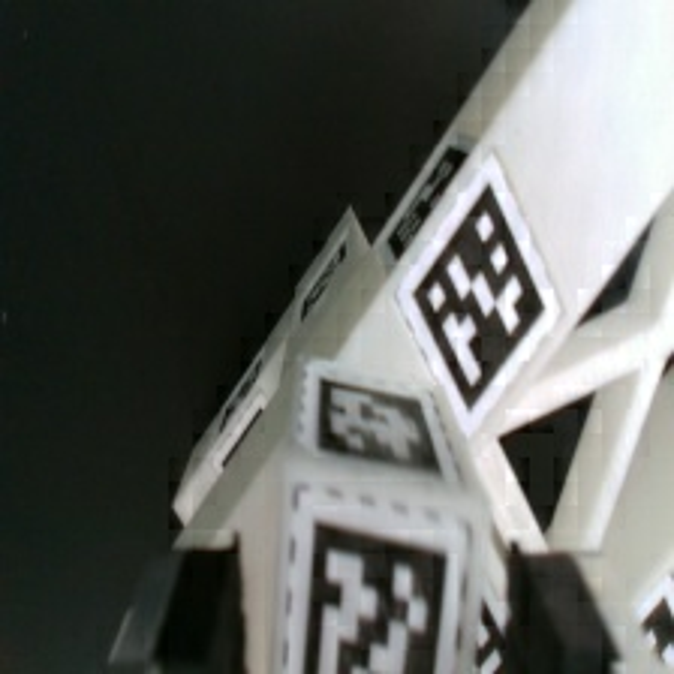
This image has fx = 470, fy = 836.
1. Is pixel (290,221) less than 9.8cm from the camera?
No
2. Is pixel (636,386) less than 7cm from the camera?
No
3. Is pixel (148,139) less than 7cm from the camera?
No
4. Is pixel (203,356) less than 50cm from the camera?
Yes
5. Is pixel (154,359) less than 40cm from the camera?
Yes
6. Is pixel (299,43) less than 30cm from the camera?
Yes
